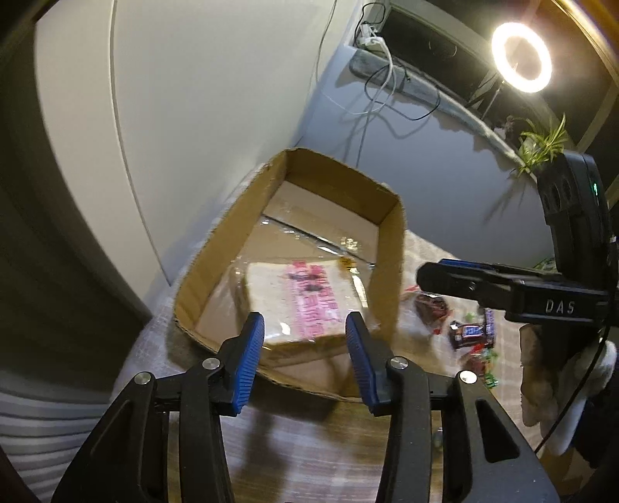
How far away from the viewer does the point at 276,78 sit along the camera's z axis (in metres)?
0.24

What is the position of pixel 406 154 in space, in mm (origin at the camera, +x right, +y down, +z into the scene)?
(310, -313, 629)

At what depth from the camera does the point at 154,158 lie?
0.12 meters

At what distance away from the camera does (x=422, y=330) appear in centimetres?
26.7

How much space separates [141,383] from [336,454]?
0.19 meters

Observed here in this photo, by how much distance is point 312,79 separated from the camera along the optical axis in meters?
0.40

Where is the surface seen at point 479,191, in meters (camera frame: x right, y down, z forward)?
(0.588, -0.225, 0.624)

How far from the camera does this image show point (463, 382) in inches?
2.37

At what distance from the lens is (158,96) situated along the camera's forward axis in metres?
0.09

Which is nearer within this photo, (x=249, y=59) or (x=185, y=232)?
(x=249, y=59)

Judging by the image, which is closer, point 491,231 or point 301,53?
point 301,53

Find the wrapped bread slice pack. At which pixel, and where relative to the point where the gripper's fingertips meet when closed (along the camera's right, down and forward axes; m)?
[305, 305], offset (0.002, 0.004, 0.068)

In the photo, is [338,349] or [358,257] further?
[358,257]

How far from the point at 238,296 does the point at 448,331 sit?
275mm

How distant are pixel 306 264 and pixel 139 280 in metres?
0.15

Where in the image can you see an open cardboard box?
(391,271)

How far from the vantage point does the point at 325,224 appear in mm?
302

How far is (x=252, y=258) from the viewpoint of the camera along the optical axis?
24.7 cm

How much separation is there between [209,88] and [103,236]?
12.9 centimetres
